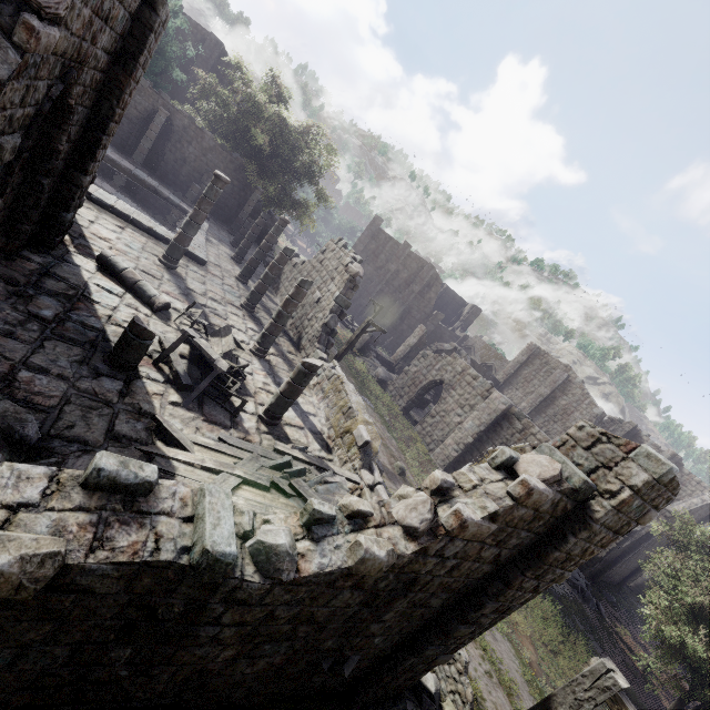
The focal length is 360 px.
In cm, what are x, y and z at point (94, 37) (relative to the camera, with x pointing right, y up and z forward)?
(-458, 559, 625)

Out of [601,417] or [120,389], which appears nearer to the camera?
[120,389]

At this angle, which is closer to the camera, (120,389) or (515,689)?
(120,389)

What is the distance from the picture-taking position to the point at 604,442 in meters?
5.82

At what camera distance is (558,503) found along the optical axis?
5.32 metres

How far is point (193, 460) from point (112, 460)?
3797mm

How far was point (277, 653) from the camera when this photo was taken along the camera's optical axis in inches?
193

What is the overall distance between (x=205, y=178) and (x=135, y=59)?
20.1m

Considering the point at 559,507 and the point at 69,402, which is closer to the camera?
the point at 559,507

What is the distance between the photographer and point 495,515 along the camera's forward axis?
484cm

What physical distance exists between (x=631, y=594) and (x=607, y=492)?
150ft

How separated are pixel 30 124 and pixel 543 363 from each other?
4447 centimetres

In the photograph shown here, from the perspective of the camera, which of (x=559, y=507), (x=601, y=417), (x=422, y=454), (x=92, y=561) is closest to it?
(x=92, y=561)

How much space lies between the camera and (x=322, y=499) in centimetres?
736

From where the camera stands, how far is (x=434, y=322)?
48594 mm

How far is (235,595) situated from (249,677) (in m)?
2.40

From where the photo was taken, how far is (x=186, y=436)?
24.5 ft

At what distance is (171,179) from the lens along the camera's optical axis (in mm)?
25750

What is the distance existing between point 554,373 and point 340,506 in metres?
40.9

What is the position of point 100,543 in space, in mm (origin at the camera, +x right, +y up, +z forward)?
(-2114, -1561, 2947)

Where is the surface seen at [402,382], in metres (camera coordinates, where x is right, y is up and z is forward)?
(3.64, -2.10, 27.41)

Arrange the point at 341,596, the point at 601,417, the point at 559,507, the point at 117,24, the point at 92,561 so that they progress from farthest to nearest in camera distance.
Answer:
1. the point at 601,417
2. the point at 117,24
3. the point at 559,507
4. the point at 341,596
5. the point at 92,561

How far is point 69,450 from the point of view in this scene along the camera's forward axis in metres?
5.54
